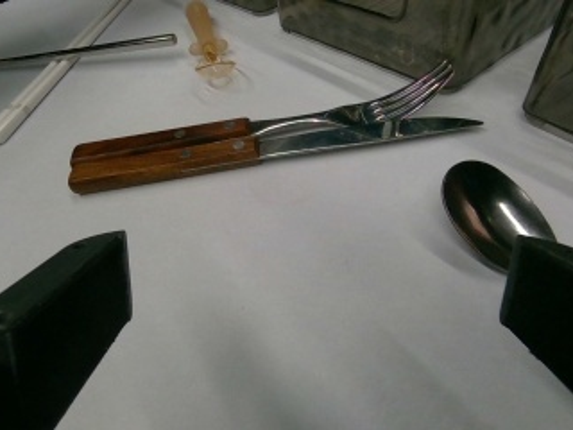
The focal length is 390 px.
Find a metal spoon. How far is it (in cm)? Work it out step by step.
Position in the image: (493, 210)
Edge pixels: (461, 235), (522, 189)
Size in pixels = √((522 - 461)² + (235 - 189)²) = 76 px
Real size ≈ 2.9 cm
Distance = focal length × real size / size in pixels = 390 × 2.9 / 76 = 14.9 cm
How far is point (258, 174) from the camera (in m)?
0.19
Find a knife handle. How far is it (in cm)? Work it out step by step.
Position in the image: (163, 163)
Edge pixels: (68, 180), (258, 147)
Size in pixels = √((258 - 68)² + (180 - 147)²) = 193 px
Real size ≈ 9.8 cm
Distance = focal length × real size / size in pixels = 390 × 9.8 / 193 = 19.8 cm
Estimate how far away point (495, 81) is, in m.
0.21
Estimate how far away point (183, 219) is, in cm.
17.8
